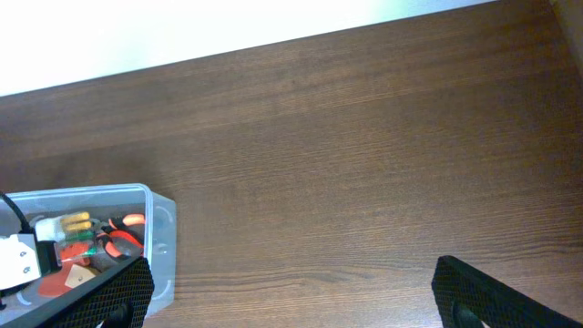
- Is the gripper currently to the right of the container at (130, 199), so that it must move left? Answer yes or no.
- Yes.
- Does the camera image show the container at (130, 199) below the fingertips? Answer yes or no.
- No.
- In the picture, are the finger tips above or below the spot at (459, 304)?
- Above.
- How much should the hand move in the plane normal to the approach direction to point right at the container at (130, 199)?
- Left 25.1 centimetres, down 17.3 centimetres.
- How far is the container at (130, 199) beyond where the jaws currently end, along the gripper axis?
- 32.4 centimetres.
